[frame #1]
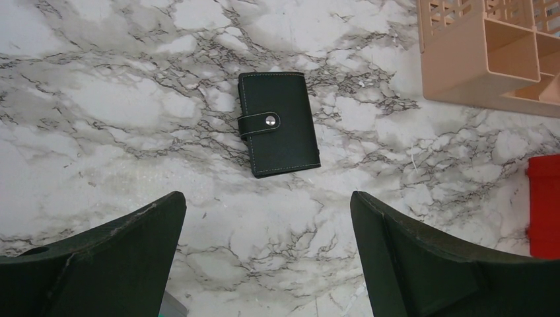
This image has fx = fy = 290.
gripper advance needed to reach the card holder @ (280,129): 0.134 m
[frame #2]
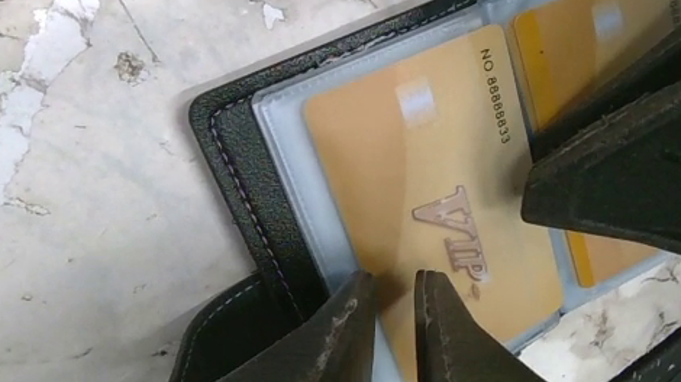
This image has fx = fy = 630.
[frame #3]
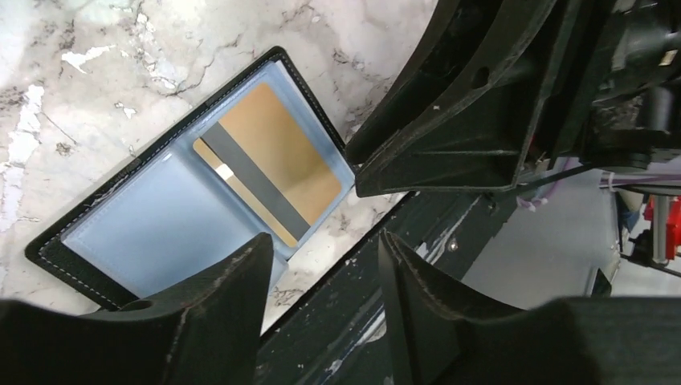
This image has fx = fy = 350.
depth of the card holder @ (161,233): 0.162 m
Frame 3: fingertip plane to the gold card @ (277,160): 0.065 m
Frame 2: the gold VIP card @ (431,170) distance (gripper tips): 0.029 m
